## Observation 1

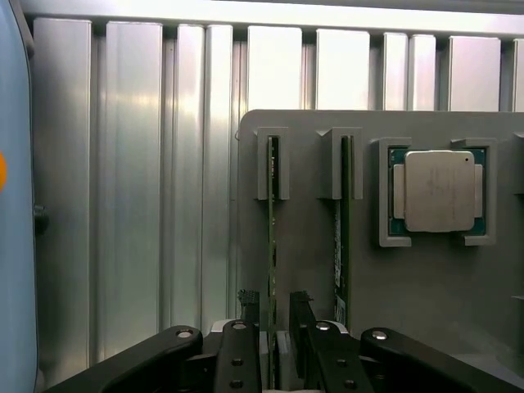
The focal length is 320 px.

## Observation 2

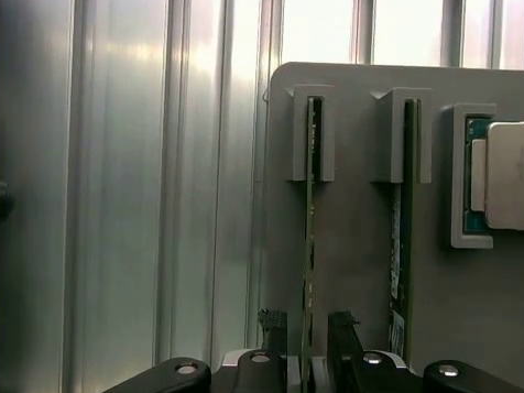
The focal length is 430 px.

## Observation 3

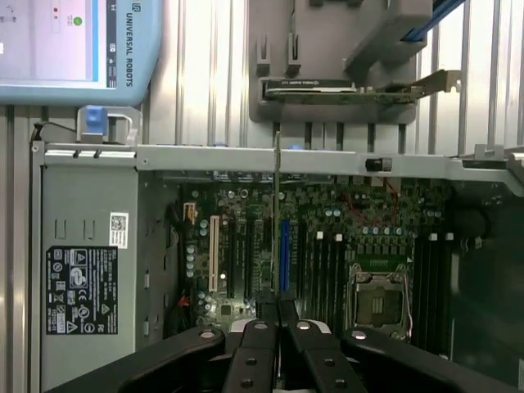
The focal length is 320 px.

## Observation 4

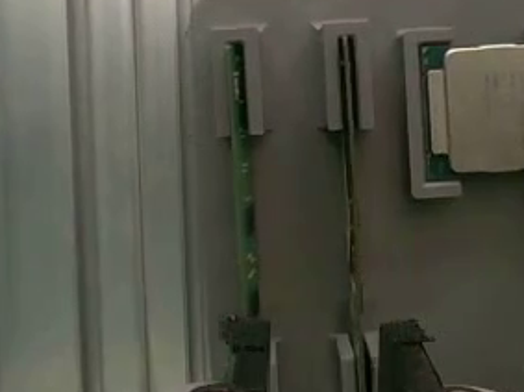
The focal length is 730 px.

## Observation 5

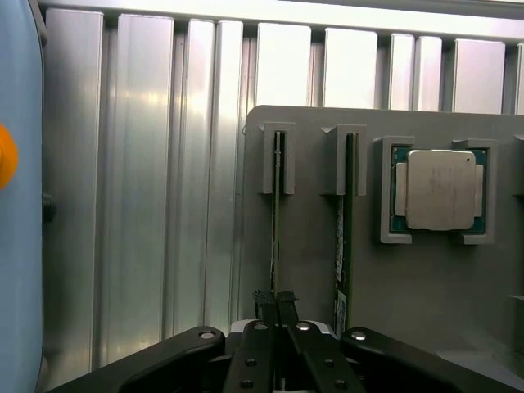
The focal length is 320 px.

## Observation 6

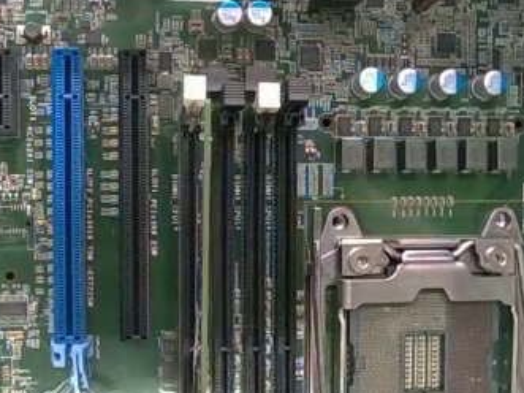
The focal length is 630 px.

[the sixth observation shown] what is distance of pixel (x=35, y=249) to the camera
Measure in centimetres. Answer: Approx. 19.1 centimeters.
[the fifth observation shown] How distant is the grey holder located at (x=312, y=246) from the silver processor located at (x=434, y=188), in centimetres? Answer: Approx. 7.2 centimeters.
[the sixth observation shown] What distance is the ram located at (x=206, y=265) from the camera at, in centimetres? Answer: Approx. 19.9 centimeters.
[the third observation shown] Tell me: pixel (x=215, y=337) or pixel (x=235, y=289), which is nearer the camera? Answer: Pixel (x=215, y=337).
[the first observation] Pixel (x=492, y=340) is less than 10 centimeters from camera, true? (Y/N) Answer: N.
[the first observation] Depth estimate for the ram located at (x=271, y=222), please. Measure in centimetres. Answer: Approx. 15.8 centimeters.
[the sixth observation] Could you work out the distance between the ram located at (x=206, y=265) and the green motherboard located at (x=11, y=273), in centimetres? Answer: Approx. 6.2 centimeters.
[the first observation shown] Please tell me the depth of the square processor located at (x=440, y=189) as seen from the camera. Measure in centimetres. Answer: Approx. 16.8 centimeters.
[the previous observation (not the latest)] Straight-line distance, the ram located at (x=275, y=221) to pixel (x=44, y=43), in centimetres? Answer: Approx. 14.7 centimeters.
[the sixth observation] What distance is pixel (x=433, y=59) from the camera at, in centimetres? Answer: Approx. 21.9 centimeters.
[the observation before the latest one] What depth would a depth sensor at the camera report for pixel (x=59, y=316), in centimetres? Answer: Approx. 18.3 centimeters.
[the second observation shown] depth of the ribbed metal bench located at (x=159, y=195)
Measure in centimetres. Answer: Approx. 18.9 centimeters.
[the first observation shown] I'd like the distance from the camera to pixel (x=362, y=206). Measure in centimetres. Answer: Approx. 18.0 centimeters.
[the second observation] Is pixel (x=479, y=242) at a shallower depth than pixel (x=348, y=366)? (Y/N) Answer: N.
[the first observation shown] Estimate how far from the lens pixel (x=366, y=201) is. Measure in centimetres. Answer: Approx. 18.0 centimeters.
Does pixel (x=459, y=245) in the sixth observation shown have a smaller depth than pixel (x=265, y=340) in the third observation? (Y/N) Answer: N.
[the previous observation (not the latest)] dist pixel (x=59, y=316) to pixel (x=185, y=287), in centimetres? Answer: Approx. 7.4 centimeters.
